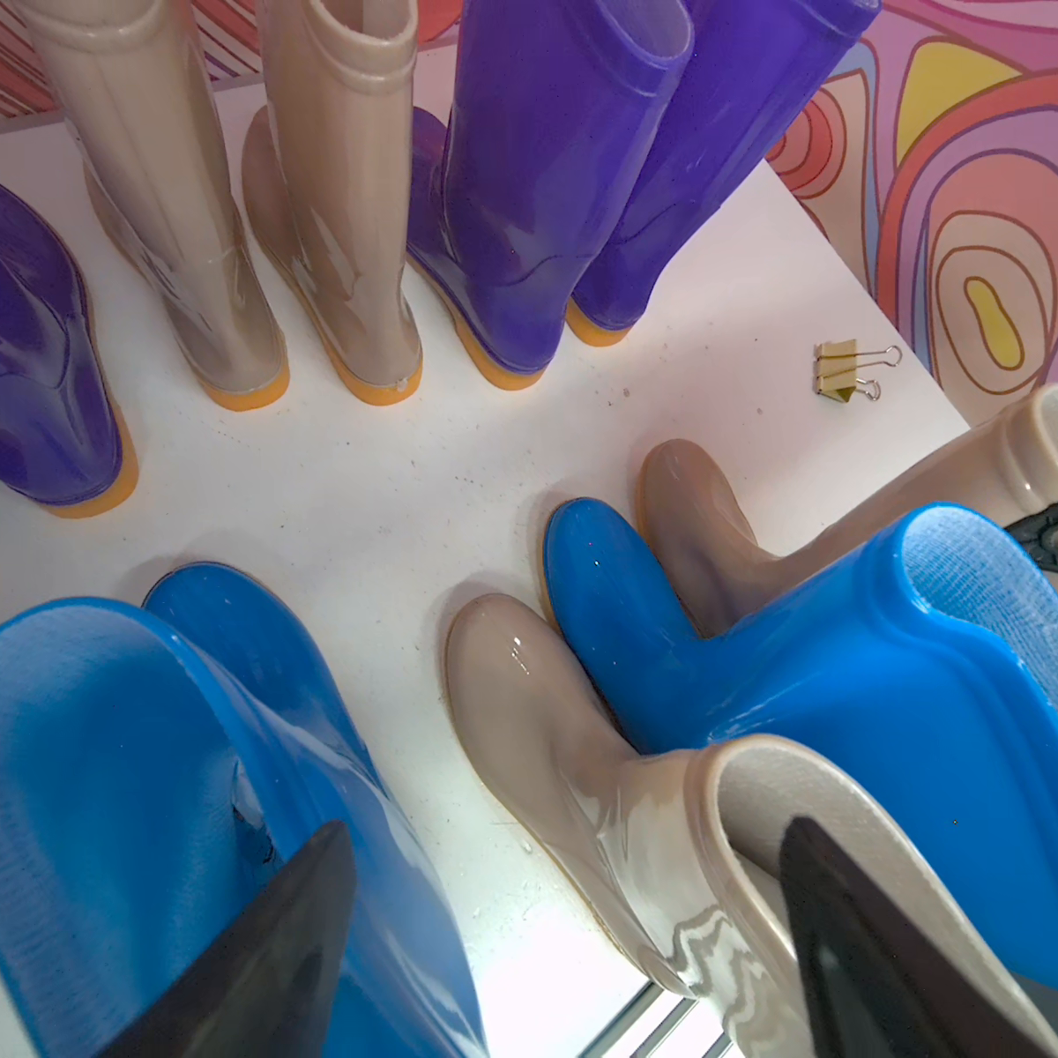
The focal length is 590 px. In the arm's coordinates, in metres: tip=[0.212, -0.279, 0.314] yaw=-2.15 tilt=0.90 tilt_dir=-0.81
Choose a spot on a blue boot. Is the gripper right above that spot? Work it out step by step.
Blue boot: pixel (919, 663)
Going straight down, the gripper lands at: (428, 807)
Offset right in the image ≈ 0.128 m
Offset up in the image ≈ 0.043 m
Image right, in the arm's axes = (cos(yaw), sin(yaw)) = (cos(-2.15), sin(-2.15)) = (-0.547, -0.837)
Image up, in the arm's axes = (-sin(yaw), cos(yaw)) = (0.837, -0.547)
Move = offset right × image right + offset up × image up = 0.128 × (-0.547, -0.837) + 0.043 × (0.837, -0.547) = (-0.034, -0.131) m
Target = tip + move = (0.212, -0.279) + (-0.034, -0.131) = (0.178, -0.410) m
Length of the move = √((-0.034)² + (-0.131)²) = 0.135 m
Lined up (within 0.02 m)? 0.135 ≥ 0.02, so no
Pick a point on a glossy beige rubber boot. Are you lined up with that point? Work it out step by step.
Glossy beige rubber boot: pixel (701, 865)
Going straight down, the gripper lands at: (428, 807)
Offset right in the image ≈ 0.046 m
Offset up in the image ≈ -0.006 m
Image right, in the arm's axes = (cos(yaw), sin(yaw)) = (cos(-2.15), sin(-2.15)) = (-0.547, -0.837)
Image up, in the arm's axes = (-sin(yaw), cos(yaw)) = (0.837, -0.547)
Move = offset right × image right + offset up × image up = 0.046 × (-0.547, -0.837) + (-0.006) × (0.837, -0.547) = (-0.030, -0.035) m
Target = tip + move = (0.212, -0.279) + (-0.030, -0.035) = (0.182, -0.314) m
Length of the move = √((-0.030)² + (-0.035)²) = 0.046 m
Lined up (within 0.02 m)? 0.046 ≥ 0.02, so no
